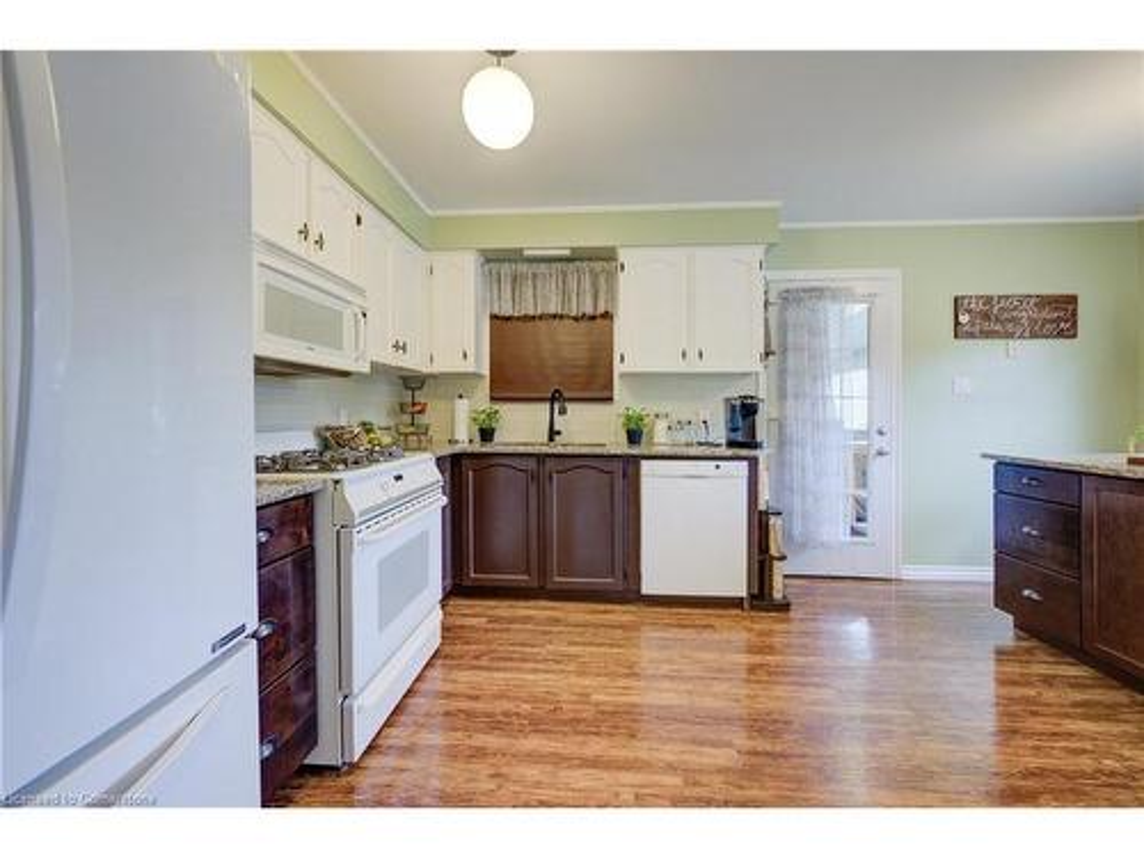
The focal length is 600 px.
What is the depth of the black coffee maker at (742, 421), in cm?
371.5
